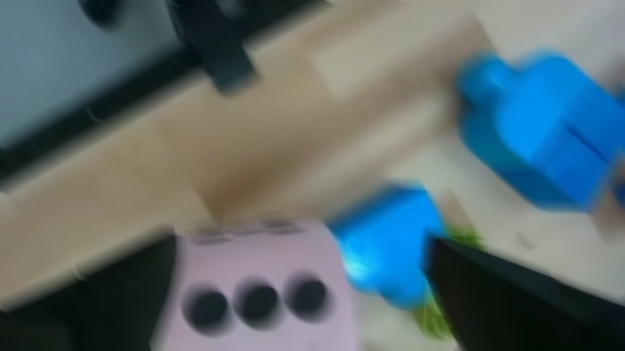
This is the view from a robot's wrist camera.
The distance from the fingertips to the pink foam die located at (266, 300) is 3.9 centimeters.
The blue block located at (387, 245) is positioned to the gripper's right.
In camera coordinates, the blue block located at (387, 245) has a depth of 19.3 centimeters.
